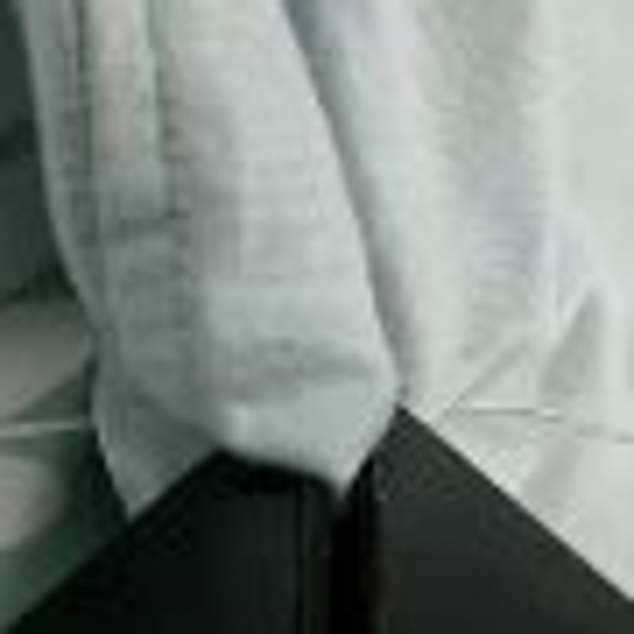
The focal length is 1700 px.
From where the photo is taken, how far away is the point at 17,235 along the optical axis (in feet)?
0.586

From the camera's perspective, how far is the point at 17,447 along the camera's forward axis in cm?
19.0

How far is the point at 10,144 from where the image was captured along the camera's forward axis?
174 mm

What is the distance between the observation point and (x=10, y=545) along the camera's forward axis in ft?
0.639
